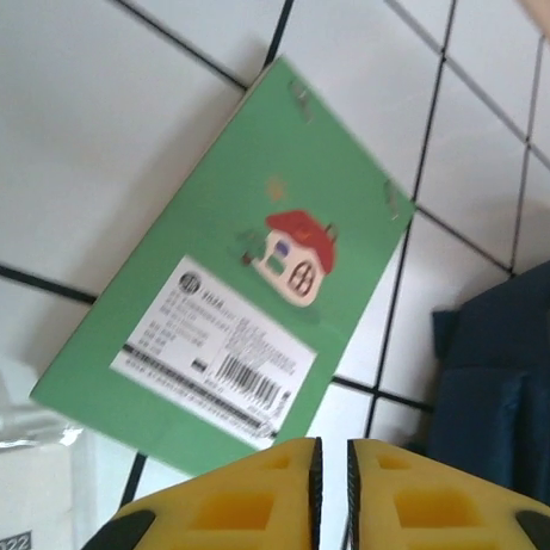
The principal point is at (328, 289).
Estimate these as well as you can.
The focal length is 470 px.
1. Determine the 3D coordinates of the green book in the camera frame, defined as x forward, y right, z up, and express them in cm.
(15.5, -4.1, -2.4)
